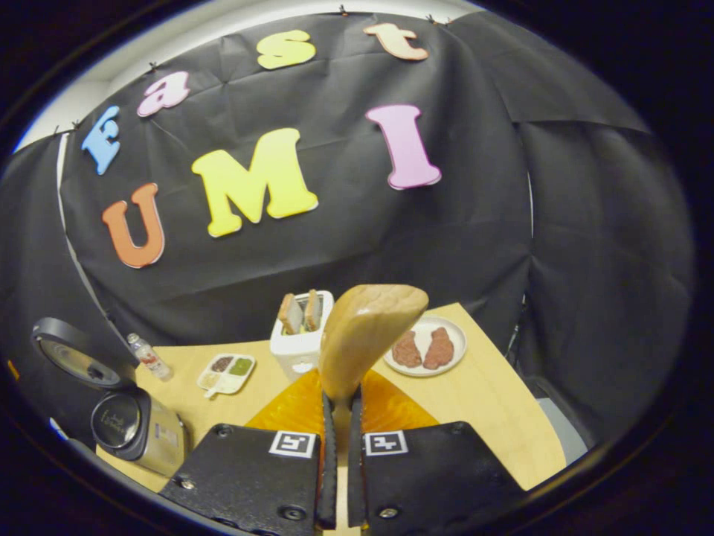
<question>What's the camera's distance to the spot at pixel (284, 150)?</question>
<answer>Approximately 24.1 in.</answer>
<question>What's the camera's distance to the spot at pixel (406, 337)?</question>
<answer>Approximately 22.1 in.</answer>
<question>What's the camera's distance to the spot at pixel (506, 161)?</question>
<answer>Approximately 26.2 in.</answer>
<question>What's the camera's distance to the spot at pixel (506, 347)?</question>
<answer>Approximately 38.4 in.</answer>
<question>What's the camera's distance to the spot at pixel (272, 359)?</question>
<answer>Approximately 23.0 in.</answer>
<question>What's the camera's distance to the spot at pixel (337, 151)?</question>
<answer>Approximately 24.8 in.</answer>
